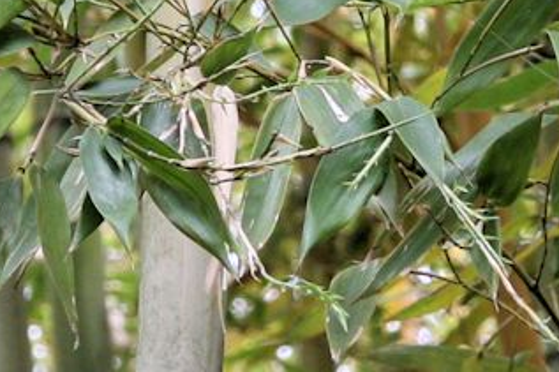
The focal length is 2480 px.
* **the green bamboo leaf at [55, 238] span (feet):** 0.4
